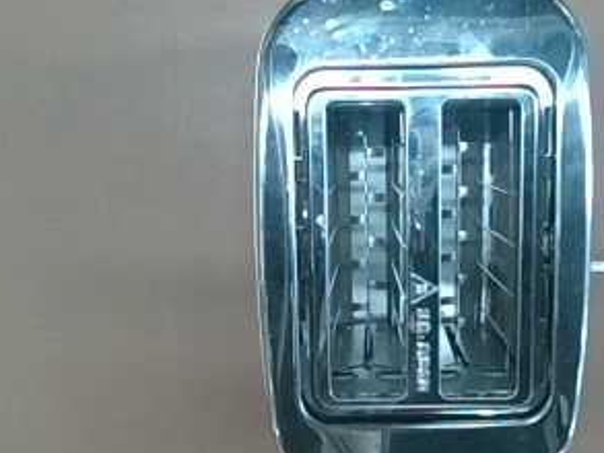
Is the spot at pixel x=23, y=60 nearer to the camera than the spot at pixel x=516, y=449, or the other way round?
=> The spot at pixel x=516, y=449
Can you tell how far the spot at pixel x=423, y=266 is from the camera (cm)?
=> About 36.7 cm
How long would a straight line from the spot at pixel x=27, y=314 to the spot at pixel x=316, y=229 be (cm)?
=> About 28.8 cm
